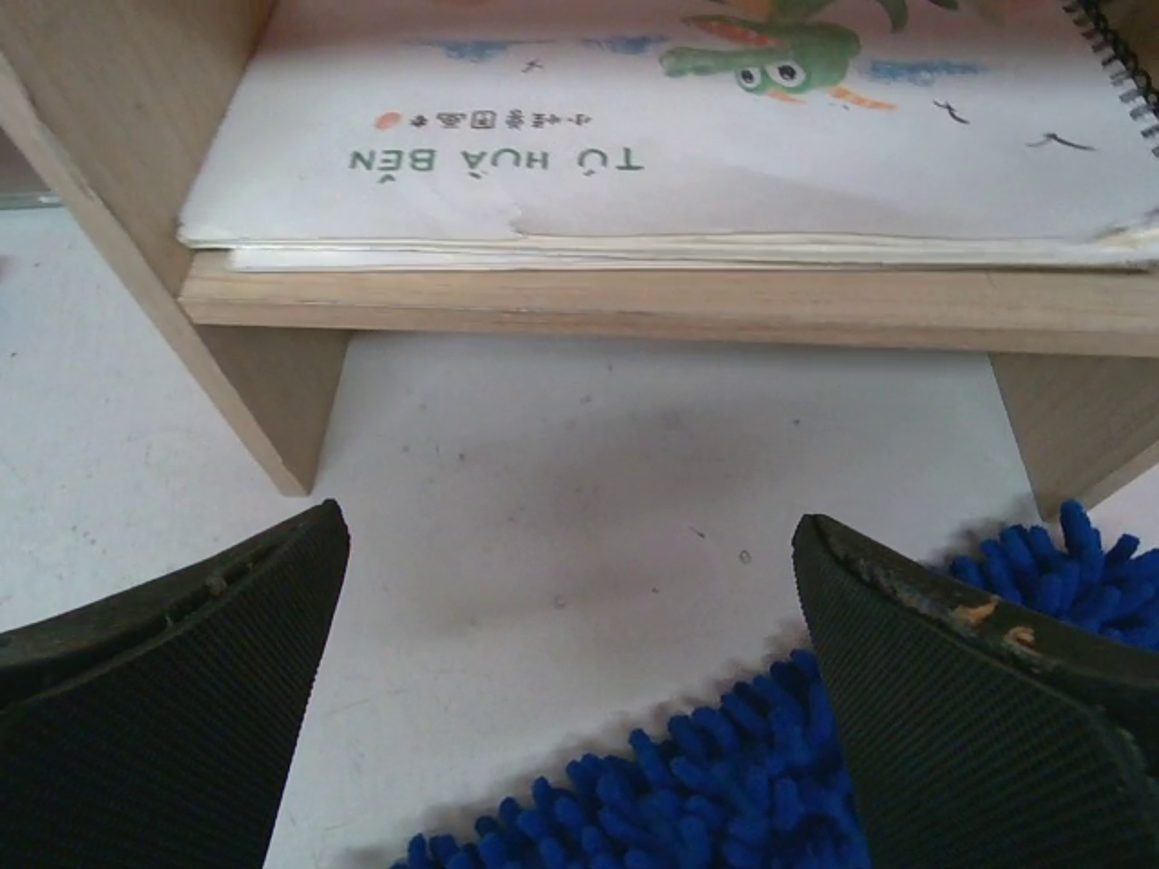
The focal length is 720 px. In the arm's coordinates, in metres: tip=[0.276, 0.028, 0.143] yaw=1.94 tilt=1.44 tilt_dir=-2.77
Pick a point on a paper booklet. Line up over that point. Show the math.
Paper booklet: at (401, 134)
Spot straight below the gripper: (574, 685)
Error right in the image ≈ -0.052 m
Error up in the image ≈ 0.125 m
Image right, in the arm's axes = (cos(yaw), sin(yaw)) = (cos(1.94), sin(1.94)) = (-0.361, 0.933)
Image up, in the arm's axes = (-sin(yaw), cos(yaw)) = (-0.933, -0.361)
Move = error right × image right + error up × image up = -0.052 × (-0.361, 0.933) + 0.125 × (-0.933, -0.361) = (-0.098, -0.094) m
Target = tip + move = (0.276, 0.028) + (-0.098, -0.094) = (0.178, -0.066) m
Distance to move = √((-0.098)² + (-0.094)²) = 0.136 m
Lined up before the move (within 0.02 m)? 0.136 ≥ 0.02, so no
